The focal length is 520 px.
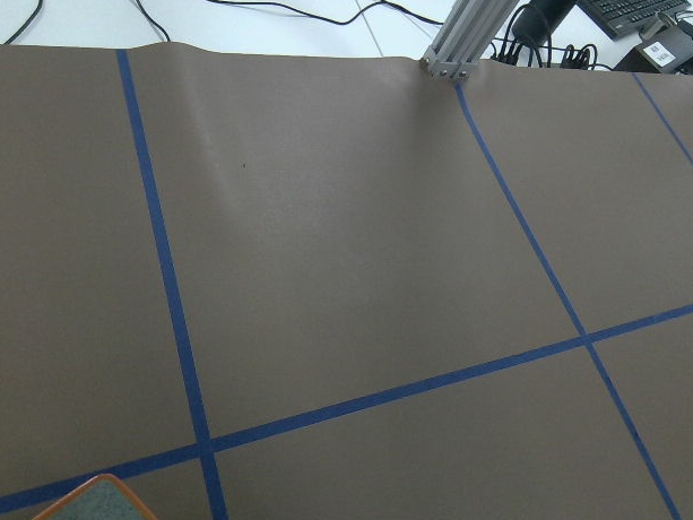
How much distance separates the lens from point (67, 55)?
498 millimetres

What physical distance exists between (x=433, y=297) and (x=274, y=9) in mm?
547

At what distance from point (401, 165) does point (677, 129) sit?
54.5 centimetres

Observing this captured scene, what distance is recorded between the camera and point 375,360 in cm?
45.9

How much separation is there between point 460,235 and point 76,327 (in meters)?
0.375

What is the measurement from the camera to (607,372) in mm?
544

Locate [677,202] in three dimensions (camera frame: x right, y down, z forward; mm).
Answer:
(468, -81, 739)

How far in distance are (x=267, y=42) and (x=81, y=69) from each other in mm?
329

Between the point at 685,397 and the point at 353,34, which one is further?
the point at 353,34

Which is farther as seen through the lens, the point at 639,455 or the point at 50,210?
the point at 639,455

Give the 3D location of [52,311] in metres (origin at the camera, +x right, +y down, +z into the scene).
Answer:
(-0.217, 0.038, 0.386)

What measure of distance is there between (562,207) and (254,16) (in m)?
0.517

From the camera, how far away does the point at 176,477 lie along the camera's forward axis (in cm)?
36.4

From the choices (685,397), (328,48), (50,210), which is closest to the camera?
(50,210)

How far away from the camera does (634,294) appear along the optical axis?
615 mm

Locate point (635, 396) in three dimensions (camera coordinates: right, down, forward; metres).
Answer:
(0.300, 0.141, 0.541)

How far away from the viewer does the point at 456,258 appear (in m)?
0.547

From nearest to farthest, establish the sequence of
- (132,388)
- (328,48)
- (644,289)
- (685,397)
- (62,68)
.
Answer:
(132,388) < (62,68) < (685,397) < (644,289) < (328,48)

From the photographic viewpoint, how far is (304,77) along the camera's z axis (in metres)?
0.596

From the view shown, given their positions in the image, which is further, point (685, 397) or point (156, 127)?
point (685, 397)

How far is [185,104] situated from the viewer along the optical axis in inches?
20.43

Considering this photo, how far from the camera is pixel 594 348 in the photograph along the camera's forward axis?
0.553 meters

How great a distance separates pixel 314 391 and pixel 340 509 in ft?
0.293
